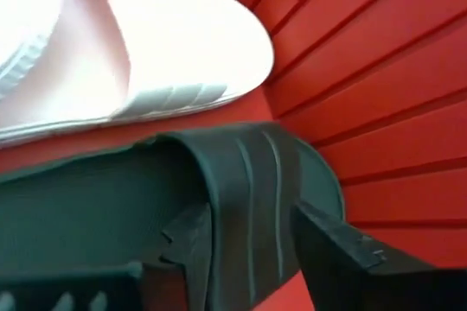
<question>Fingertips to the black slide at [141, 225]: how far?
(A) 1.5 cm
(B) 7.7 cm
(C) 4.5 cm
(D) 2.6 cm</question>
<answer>B</answer>
